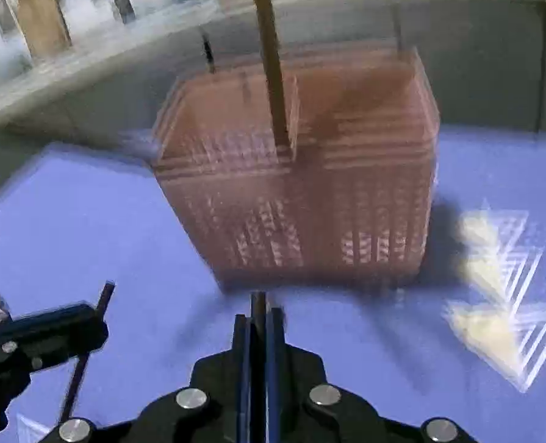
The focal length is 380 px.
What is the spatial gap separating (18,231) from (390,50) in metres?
0.71

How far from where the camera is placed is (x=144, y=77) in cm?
71.8

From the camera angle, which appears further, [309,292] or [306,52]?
[306,52]

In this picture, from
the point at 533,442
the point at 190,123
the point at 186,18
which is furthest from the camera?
the point at 186,18

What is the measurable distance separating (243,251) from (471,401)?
0.565ft

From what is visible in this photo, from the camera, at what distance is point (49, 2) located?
968 millimetres

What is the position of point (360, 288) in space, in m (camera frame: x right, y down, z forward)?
(0.057, 0.043, 0.238)

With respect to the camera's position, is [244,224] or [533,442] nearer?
[533,442]

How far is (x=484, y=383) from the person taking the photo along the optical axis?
0.557ft

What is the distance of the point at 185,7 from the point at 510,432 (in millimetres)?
892

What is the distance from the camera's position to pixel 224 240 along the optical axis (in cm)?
24.8

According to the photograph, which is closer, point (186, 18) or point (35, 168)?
point (35, 168)

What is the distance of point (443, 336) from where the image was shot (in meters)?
0.20

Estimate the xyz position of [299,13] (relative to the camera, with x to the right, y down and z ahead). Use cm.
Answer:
(5.4, -39.3, 62.8)

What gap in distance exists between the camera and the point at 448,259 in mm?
236

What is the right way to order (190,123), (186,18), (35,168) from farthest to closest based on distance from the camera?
(186,18) → (35,168) → (190,123)

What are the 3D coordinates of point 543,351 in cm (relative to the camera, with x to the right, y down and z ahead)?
(16.1, 7.4, 16.9)

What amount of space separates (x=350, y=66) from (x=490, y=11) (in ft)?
2.02

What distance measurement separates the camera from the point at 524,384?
0.526 feet

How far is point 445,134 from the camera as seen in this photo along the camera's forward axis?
341 millimetres

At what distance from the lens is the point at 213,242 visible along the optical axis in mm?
252

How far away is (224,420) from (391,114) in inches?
8.87

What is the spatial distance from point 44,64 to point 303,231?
115.3 cm
